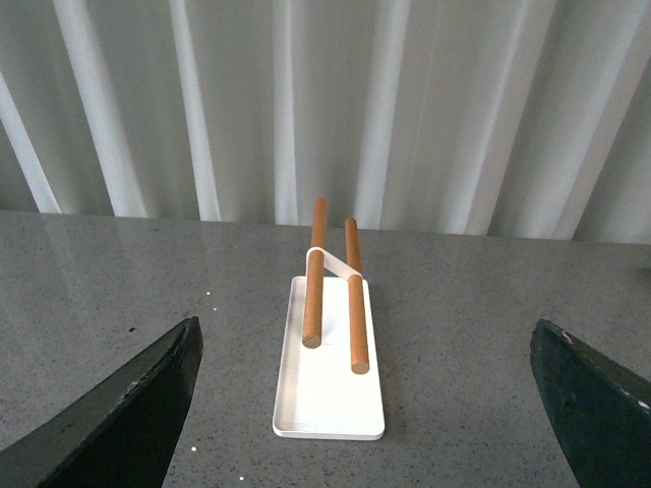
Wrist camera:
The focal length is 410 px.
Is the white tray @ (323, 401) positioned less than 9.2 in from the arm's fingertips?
nope
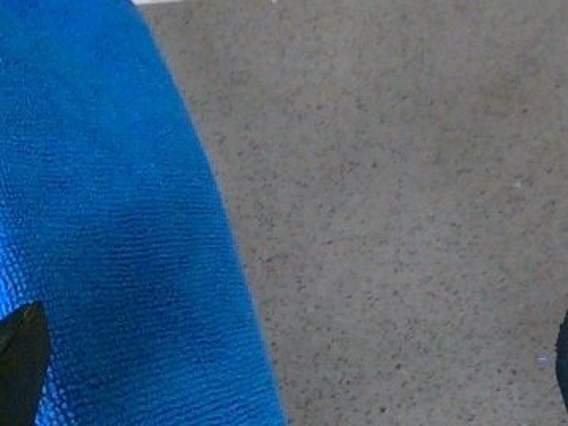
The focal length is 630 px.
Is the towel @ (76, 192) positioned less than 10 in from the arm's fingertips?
yep
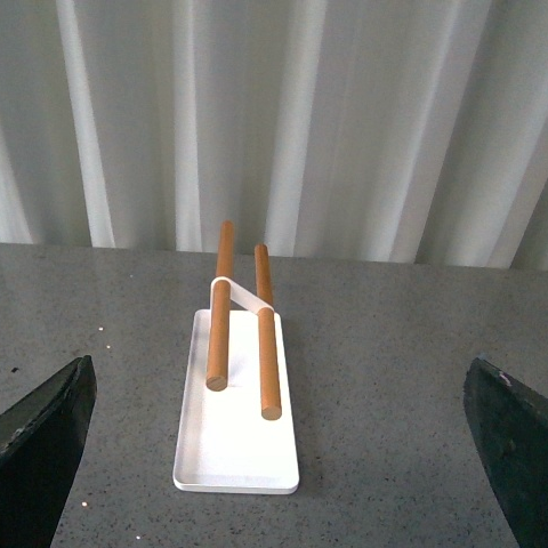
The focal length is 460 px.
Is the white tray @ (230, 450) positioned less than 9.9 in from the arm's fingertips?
nope
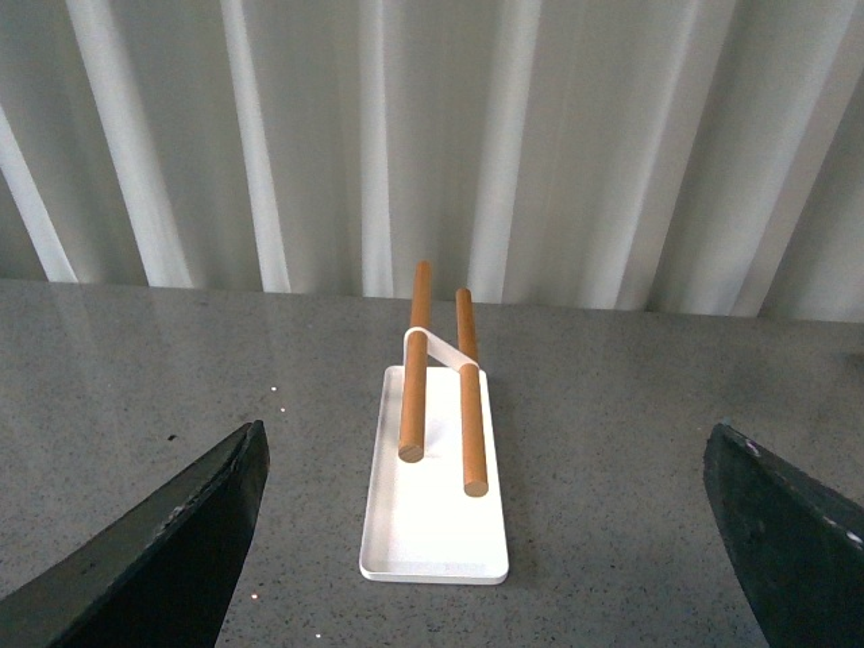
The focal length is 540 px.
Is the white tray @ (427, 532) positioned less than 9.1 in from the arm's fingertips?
nope
